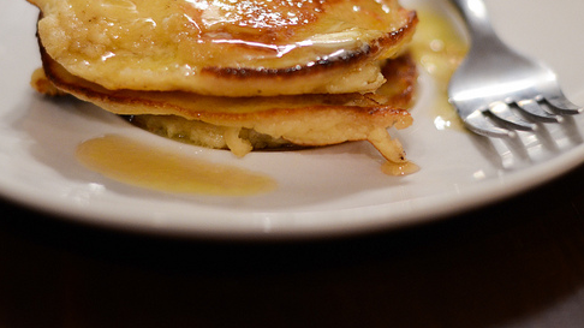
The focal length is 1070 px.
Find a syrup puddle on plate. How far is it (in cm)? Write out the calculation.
Position in the image: (167, 168)
Edge pixels: (76, 151), (275, 188)
Span in the image = √((275 - 76)² + (188 - 151)²) = 202 px
True span ≈ 4.1 cm
Distance = focal length × true span / span in the image = 1070 × 4.1 / 202 = 21.7 cm
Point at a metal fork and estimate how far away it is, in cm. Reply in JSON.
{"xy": [488, 60], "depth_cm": 25.6}
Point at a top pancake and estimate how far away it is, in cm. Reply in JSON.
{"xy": [219, 10], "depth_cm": 23.0}
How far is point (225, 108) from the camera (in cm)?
22.4
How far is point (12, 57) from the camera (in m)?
0.255
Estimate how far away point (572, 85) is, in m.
0.247
